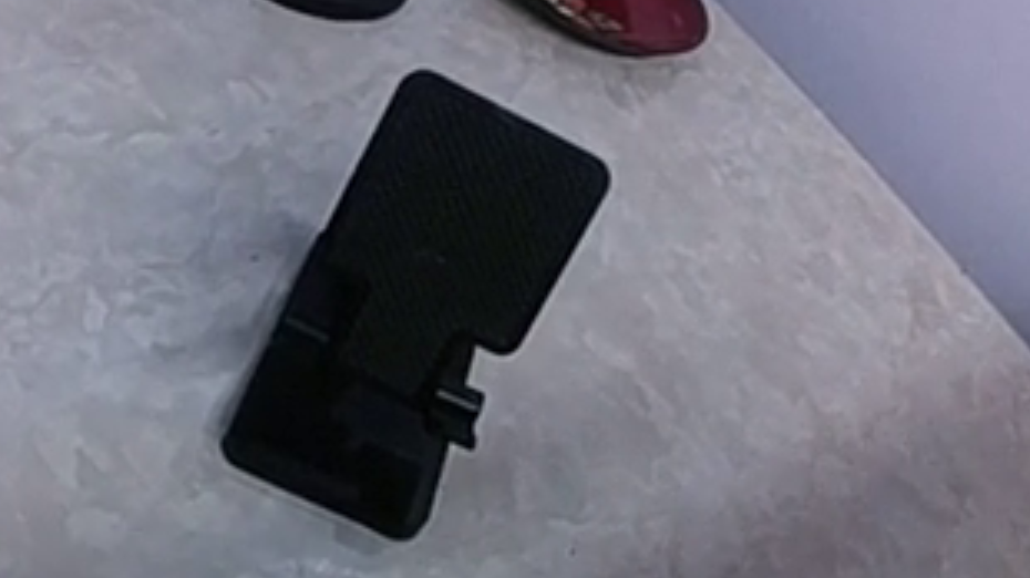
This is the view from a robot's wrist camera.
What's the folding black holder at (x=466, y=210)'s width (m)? ~0.065 metres
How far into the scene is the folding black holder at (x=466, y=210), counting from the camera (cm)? ~34.3 centimetres
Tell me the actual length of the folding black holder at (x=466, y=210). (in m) ~0.135 metres
